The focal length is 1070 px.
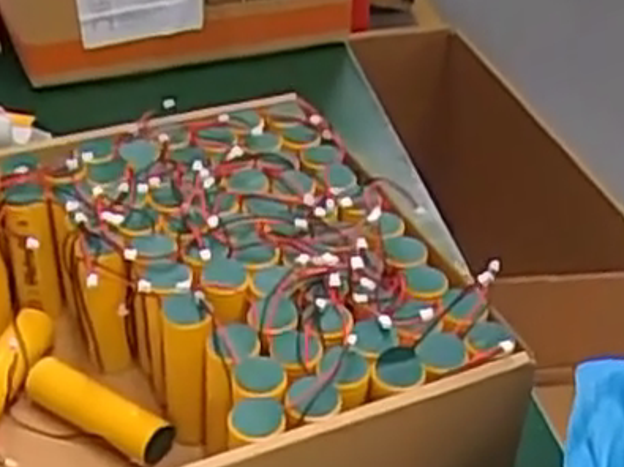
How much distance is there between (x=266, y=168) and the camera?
0.537 m

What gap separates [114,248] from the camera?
18.65 inches

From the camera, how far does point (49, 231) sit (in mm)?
509

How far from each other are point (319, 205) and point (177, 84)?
30.6 centimetres

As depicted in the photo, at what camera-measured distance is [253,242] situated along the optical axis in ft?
1.600

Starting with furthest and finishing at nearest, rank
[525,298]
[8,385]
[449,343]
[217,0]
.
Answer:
1. [525,298]
2. [217,0]
3. [8,385]
4. [449,343]

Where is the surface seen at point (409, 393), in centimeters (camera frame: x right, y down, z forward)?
(3.8, 6.2, 41.5)

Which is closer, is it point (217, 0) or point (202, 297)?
point (202, 297)

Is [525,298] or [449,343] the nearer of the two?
[449,343]

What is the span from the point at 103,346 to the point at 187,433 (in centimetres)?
6.8

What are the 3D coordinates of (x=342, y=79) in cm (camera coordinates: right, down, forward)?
(2.3, -11.9, 83.1)

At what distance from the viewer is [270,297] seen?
453 mm

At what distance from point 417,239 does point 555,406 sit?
0.514 meters

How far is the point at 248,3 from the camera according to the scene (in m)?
0.765

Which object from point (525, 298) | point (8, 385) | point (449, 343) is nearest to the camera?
point (449, 343)

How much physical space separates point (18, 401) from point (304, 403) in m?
0.157

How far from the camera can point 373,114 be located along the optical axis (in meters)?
0.840

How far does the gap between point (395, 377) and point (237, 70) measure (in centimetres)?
42.1

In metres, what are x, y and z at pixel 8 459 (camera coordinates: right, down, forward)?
(-0.132, 0.099, 0.468)

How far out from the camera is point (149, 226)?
49.6 centimetres

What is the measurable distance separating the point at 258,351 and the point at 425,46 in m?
1.183

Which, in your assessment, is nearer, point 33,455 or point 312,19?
point 33,455

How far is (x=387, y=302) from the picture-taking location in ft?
1.497
